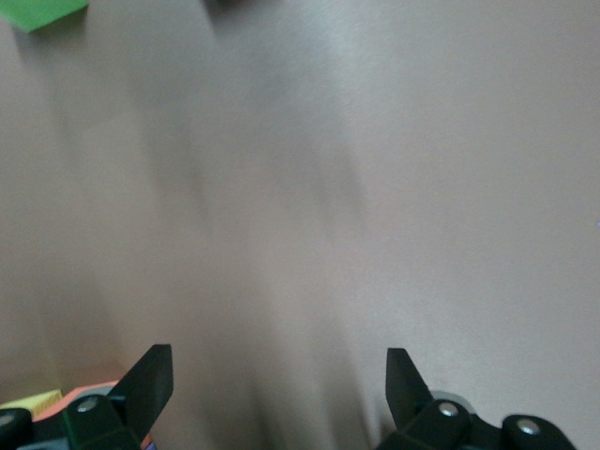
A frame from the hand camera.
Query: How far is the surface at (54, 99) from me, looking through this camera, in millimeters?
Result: 309
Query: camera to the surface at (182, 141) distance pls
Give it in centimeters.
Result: 30.0
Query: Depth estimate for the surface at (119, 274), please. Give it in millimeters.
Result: 312
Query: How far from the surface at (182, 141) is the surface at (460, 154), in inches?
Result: 8.8
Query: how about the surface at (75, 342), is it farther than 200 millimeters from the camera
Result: yes
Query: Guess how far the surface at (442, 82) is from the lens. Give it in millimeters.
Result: 277
